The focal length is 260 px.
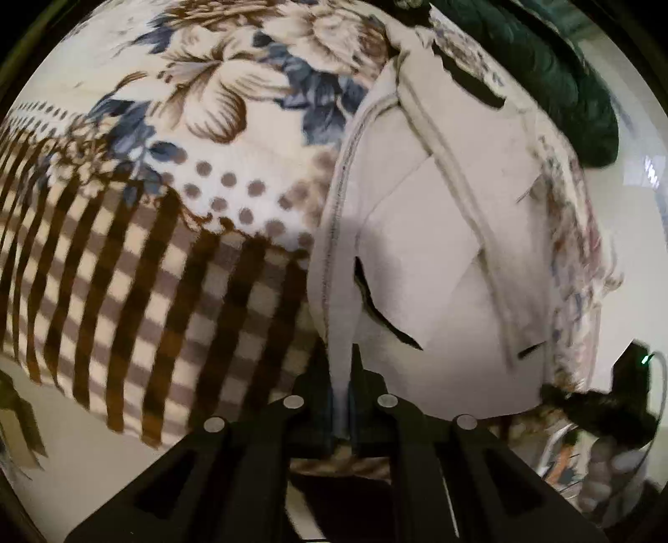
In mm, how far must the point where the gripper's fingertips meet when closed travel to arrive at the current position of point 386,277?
47

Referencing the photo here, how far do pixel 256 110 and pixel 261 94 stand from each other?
0.016 metres

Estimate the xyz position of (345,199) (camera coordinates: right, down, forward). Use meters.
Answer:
(0.005, -0.040, 0.116)

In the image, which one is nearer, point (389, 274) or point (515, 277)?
point (389, 274)

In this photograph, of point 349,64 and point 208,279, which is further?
point 349,64

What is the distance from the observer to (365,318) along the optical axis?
13.1 centimetres

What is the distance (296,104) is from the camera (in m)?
0.135

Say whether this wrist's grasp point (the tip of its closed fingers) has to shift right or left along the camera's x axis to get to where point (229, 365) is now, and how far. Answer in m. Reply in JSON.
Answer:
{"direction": "left", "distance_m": 0.053}

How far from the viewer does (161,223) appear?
10.9cm

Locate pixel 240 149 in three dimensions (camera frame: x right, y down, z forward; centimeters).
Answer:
(-5.4, -7.6, 12.3)

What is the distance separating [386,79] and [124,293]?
0.222 metres

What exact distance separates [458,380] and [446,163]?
15.0cm

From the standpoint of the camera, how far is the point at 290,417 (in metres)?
0.063

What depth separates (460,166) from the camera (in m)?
0.163

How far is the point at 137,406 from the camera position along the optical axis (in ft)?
0.323

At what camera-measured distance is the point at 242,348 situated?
0.120m

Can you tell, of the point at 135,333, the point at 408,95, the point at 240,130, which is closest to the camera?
the point at 135,333

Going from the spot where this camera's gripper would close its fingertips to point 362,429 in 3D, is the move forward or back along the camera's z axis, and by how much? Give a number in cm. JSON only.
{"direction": "back", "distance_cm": 6.8}

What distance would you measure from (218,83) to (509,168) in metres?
0.263

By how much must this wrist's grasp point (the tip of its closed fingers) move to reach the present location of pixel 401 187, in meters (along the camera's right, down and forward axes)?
(0.041, -0.094, 0.014)

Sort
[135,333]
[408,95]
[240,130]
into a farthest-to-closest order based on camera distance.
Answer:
1. [408,95]
2. [240,130]
3. [135,333]

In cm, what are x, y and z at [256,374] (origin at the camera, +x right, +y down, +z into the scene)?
(-4.0, 4.7, 12.2)

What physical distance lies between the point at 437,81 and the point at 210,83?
0.623 feet

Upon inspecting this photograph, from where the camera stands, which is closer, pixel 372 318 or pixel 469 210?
pixel 372 318

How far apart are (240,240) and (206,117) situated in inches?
3.32

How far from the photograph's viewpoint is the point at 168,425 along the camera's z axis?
0.104m

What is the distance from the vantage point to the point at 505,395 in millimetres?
158
